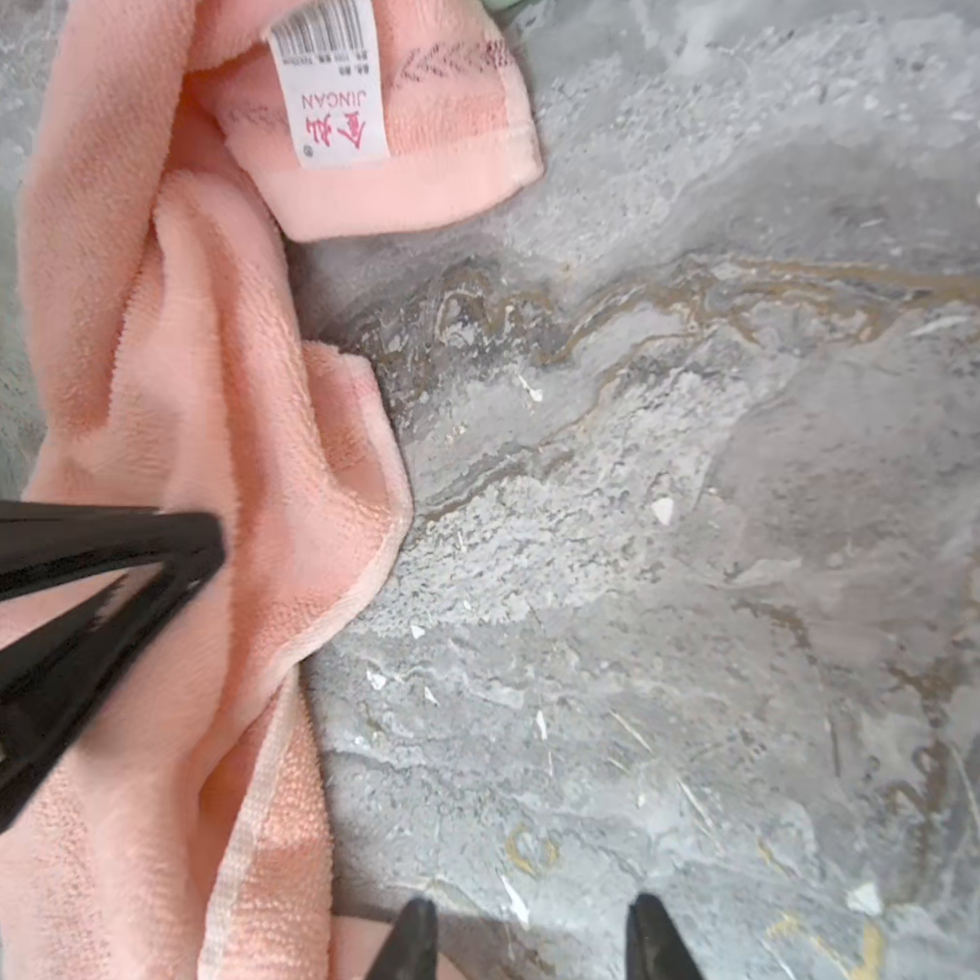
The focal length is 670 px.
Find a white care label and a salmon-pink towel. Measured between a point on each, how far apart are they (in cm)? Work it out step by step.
White care label: pixel (325, 38), depth ≈ 17.1 cm
Salmon-pink towel: pixel (184, 965), depth ≈ 17.2 cm
Offset in the image plane ≈ 22.4 cm
Depth offset = 17.2 − 17.1 = 0.1 cm
Total distance = √(offset in the image plane² + depth offset²) = √(22.4² + 0.1²) = 22.4 cm
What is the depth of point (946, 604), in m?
0.13
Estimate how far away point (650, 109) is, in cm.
17.2
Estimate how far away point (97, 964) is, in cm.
18.3
